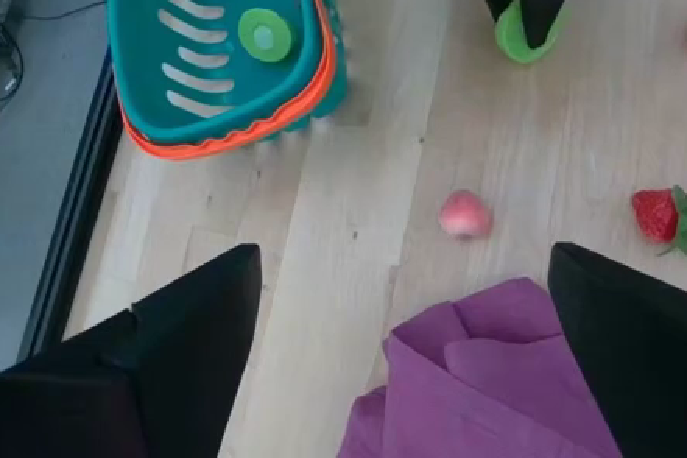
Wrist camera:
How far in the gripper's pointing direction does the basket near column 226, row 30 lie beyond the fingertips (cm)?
About 37.9 centimetres, forward only.
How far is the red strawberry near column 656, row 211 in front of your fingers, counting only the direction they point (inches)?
That'd be 6.3 inches.
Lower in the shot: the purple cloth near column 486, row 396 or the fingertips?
The purple cloth near column 486, row 396 is lower in the shot.
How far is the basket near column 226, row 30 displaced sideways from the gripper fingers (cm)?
Close to 13.6 centimetres to the left.
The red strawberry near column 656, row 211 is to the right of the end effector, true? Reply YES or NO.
YES
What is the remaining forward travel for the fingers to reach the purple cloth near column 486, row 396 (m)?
Roughly 0.105 metres ahead of the tips.
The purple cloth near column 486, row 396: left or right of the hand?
It's right for the purple cloth near column 486, row 396.
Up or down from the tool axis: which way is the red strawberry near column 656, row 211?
Go down.
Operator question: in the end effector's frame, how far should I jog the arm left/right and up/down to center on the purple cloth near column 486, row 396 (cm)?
It's 5.1 centimetres to the right and 13.2 centimetres down.
